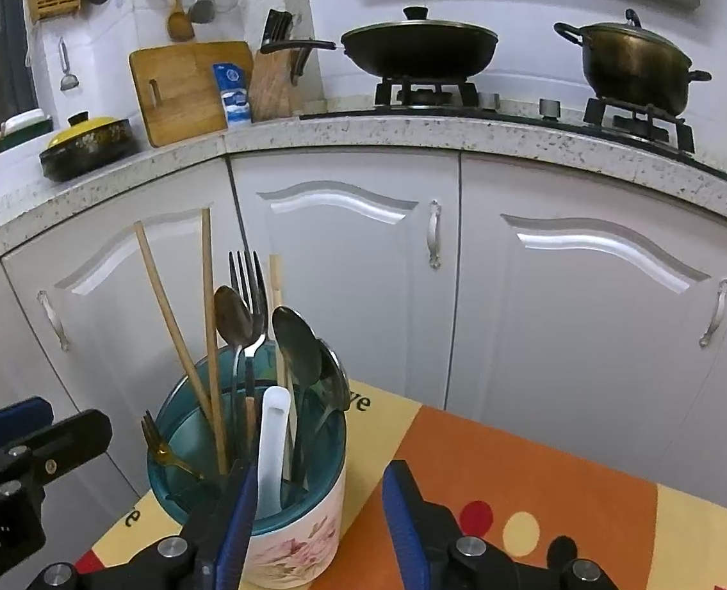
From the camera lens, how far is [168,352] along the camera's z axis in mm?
683

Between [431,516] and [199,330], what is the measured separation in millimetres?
749

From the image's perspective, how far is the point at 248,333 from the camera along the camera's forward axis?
0.790 ft

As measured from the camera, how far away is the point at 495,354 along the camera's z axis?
64.0cm

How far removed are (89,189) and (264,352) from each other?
450mm

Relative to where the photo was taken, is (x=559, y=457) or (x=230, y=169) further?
(x=230, y=169)

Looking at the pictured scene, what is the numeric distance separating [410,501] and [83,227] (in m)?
0.611

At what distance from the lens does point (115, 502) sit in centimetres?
58.9

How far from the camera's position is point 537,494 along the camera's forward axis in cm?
28.4

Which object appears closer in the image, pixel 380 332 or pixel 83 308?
pixel 83 308

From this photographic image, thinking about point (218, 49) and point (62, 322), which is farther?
point (218, 49)

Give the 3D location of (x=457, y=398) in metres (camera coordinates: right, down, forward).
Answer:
(0.182, 0.192, 0.726)

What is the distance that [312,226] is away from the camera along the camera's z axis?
28.14 inches

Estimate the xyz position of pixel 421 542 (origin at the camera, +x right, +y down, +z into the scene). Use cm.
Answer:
(1.5, 5.5, 7.7)

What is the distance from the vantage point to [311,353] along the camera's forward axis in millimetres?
209

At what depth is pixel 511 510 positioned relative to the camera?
10.79 inches

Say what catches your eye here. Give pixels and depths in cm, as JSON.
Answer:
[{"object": "white spoon", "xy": [272, 449], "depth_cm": 19.2}, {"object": "holder", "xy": [298, 545], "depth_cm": 18.2}, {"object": "small gold fork", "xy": [163, 449], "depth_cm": 20.0}]

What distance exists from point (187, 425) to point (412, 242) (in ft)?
1.556
